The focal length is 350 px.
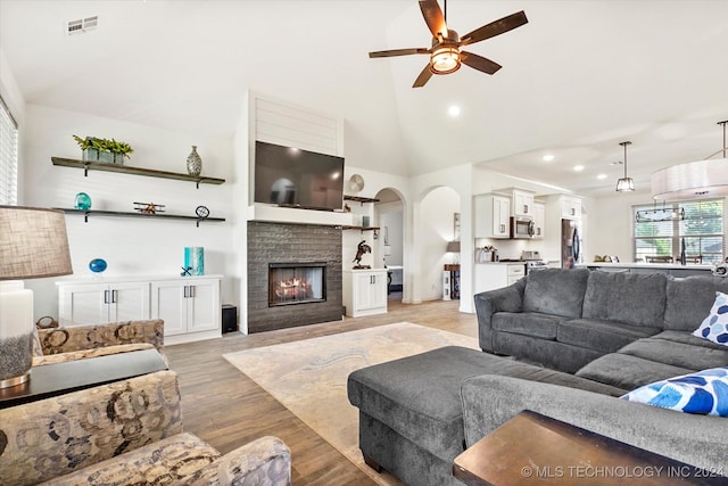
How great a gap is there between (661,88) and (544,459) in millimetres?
5071

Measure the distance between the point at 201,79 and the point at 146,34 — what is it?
2.55ft

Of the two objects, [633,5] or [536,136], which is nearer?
[633,5]

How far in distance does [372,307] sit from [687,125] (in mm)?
5258

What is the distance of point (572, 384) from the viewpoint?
153 cm

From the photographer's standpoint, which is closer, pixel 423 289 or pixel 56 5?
pixel 56 5

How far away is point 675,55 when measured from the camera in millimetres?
3711

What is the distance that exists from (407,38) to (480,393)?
4.93m

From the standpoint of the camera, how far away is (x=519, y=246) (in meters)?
7.80

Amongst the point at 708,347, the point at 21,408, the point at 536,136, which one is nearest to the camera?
the point at 21,408

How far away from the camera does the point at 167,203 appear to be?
4805mm

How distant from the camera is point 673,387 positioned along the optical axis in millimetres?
914

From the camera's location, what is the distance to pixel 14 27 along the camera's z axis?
269cm

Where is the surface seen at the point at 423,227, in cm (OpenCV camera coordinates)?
(136, -36, 796)

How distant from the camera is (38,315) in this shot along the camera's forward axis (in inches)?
155

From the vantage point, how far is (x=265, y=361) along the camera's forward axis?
3572mm

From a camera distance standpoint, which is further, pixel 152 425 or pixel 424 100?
pixel 424 100

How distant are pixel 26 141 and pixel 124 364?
3981mm

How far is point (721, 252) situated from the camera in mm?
7992

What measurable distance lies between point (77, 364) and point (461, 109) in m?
5.45

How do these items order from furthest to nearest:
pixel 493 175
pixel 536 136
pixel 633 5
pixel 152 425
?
pixel 493 175
pixel 536 136
pixel 633 5
pixel 152 425

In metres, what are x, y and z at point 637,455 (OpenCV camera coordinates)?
(0.60, 0.46, 0.76)

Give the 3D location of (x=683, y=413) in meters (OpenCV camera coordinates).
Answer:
(0.77, 0.41, 0.84)
